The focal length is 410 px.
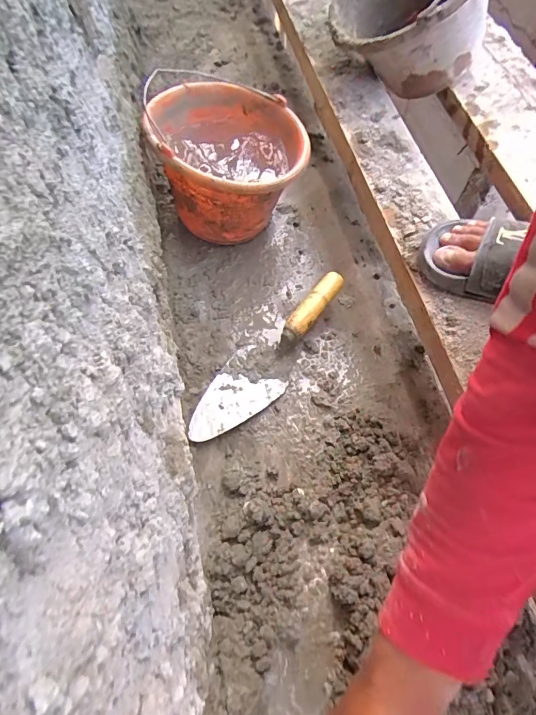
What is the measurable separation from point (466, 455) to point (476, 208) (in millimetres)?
1509

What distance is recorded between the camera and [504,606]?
0.811ft

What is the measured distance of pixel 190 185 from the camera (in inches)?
22.64

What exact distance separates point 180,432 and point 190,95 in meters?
0.546

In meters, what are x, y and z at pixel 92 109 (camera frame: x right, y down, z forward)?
(-0.155, -0.219, 0.358)

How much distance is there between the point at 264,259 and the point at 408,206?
0.812 ft

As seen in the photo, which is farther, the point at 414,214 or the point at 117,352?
the point at 414,214

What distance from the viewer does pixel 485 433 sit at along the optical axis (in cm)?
23.8

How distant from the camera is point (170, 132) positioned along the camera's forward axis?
2.117 feet

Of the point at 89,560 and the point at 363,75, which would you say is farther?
the point at 363,75

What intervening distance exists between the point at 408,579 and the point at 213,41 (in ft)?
3.957

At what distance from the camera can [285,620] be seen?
0.413m

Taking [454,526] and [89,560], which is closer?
[89,560]

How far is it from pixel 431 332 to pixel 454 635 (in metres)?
0.323

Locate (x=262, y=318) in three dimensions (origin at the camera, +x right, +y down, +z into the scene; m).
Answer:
(-0.009, -0.061, 0.639)

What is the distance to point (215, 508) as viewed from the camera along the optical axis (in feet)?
1.640

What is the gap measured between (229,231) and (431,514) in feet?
1.719

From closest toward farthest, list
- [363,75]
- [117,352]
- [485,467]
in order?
[485,467], [117,352], [363,75]

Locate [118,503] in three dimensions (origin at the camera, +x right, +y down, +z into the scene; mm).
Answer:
(-77, 76, 210)

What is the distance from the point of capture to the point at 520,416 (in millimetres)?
228

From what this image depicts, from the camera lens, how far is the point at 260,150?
25.76 inches

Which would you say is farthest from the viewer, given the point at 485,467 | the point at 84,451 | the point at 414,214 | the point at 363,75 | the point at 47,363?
the point at 363,75

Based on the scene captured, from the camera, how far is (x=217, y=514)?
0.497 m
